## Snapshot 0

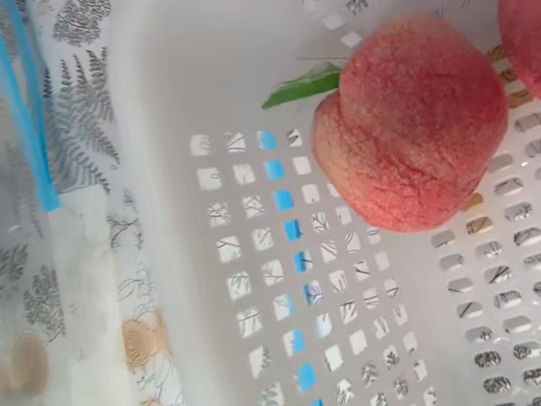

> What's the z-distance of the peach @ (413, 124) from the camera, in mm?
142 millimetres.
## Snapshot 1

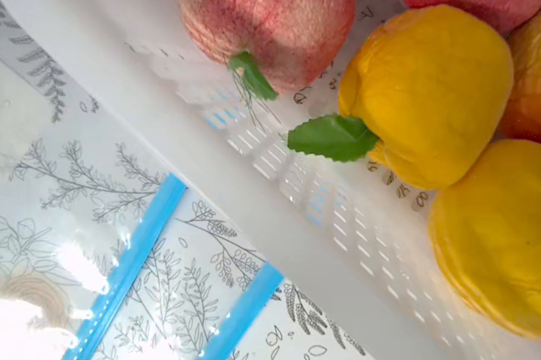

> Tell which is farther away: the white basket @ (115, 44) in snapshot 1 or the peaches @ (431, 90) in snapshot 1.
The peaches.
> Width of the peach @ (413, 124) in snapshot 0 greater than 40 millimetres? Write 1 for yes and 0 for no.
1
